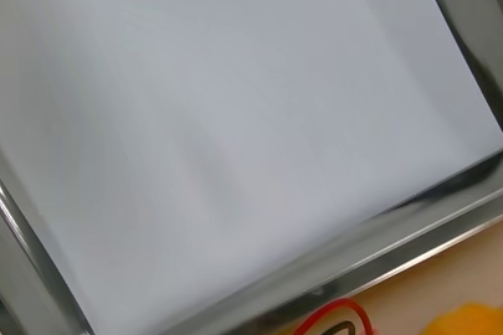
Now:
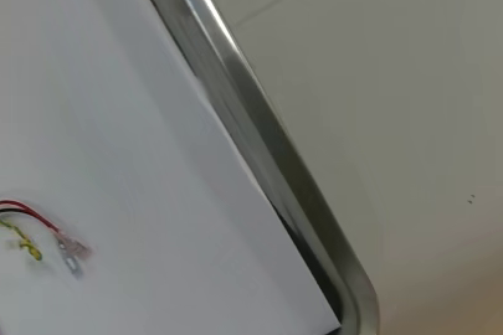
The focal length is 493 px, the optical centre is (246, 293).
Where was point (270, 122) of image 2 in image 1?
out of view
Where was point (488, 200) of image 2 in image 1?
out of view
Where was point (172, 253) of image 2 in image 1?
[305, 57]
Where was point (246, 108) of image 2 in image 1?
out of view
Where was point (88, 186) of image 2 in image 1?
out of view
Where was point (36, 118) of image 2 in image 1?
out of view
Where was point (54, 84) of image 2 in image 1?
out of view
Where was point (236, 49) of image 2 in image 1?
out of view
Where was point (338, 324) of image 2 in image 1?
out of view
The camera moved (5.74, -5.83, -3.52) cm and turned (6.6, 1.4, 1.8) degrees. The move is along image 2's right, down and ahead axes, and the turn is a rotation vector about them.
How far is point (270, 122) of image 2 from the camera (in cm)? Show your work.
Same point in image 1: out of view, so can't triangulate
Depth by eye ≈ 22.6 cm
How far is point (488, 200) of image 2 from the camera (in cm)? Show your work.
Same point in image 1: out of view, so can't triangulate
Depth by eye ≈ 26.2 cm
